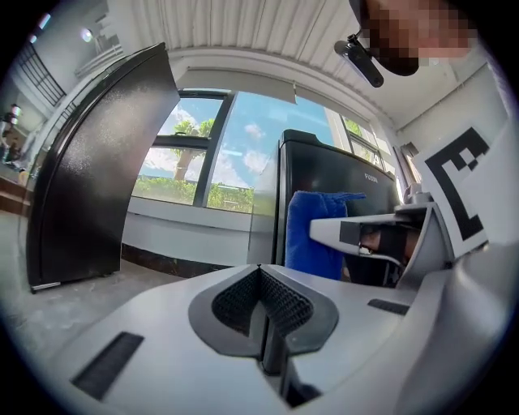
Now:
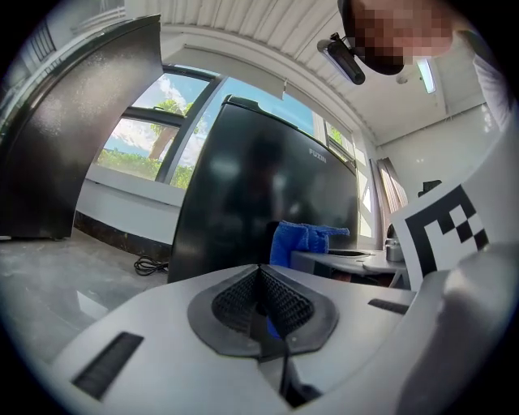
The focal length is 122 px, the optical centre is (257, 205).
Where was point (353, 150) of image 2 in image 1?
[375, 140]
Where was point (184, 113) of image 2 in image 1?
[204, 134]
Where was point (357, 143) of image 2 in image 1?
[376, 132]
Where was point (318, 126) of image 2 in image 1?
[335, 123]
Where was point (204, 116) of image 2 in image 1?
[225, 134]
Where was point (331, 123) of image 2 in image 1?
[346, 116]
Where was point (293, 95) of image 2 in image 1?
[304, 96]
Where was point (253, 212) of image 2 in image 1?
hidden
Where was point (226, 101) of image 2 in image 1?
[288, 138]
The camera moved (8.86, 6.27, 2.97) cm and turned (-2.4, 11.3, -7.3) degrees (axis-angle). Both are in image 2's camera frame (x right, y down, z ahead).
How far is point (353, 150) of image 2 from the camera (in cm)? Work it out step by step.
In image 1: (375, 140)
Lens distortion: too large to triangulate
Depth: about 200.8 cm
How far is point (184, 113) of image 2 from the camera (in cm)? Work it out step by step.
In image 1: (204, 134)
Lens distortion: too large to triangulate
Depth: about 92.1 cm
